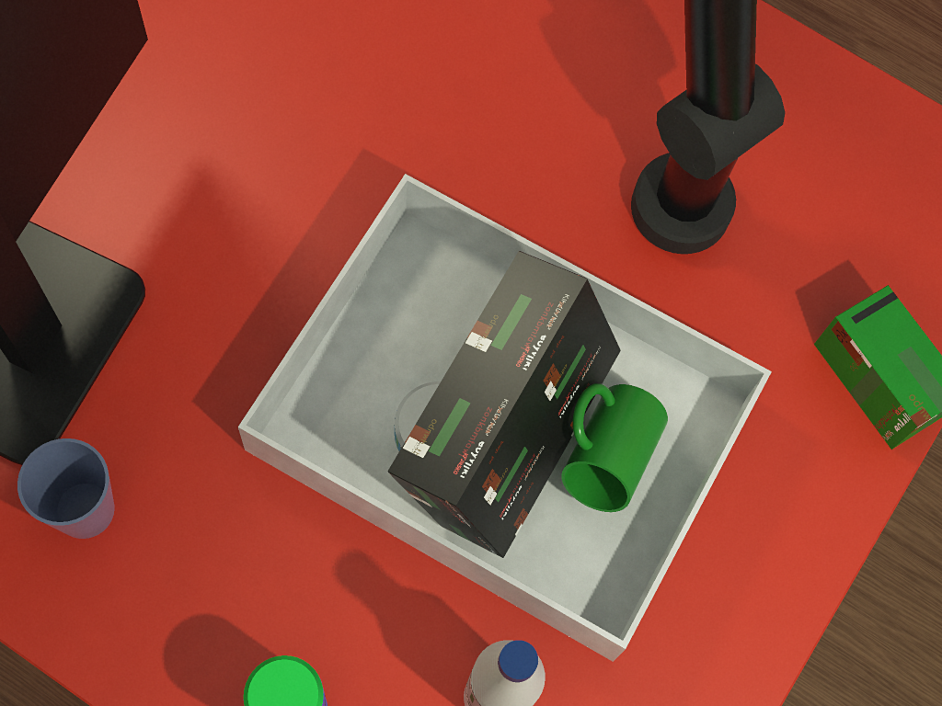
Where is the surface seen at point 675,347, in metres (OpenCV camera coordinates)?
(0.200, -0.006, 1.459)

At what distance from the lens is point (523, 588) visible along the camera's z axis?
1323 mm

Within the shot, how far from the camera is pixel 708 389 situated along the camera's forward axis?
1.475 m

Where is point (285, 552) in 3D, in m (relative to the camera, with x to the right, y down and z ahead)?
(-0.173, 0.187, 1.397)

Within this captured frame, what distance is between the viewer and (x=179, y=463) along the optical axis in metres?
1.421

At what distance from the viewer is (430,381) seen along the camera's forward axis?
1.460 meters

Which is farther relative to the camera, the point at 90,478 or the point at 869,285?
the point at 869,285

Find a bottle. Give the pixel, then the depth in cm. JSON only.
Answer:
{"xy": [506, 676], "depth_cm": 114.7}

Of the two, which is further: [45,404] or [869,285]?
[869,285]

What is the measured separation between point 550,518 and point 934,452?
1.104m

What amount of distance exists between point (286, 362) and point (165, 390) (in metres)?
0.142

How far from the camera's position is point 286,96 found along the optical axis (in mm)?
1562

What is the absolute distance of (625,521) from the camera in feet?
4.670

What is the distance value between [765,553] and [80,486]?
0.651 metres

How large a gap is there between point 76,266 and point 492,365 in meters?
0.459

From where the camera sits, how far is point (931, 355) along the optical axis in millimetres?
1421

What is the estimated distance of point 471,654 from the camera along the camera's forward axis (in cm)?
137.5
